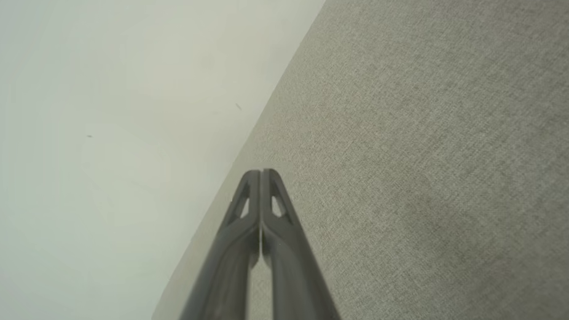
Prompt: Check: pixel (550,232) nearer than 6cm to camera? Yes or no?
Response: No

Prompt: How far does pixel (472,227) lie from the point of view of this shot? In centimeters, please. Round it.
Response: 15cm

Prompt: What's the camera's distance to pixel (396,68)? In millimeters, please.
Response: 239mm

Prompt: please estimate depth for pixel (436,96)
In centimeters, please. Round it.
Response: 20cm

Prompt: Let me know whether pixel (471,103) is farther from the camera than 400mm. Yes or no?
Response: No

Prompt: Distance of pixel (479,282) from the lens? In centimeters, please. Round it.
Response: 14cm

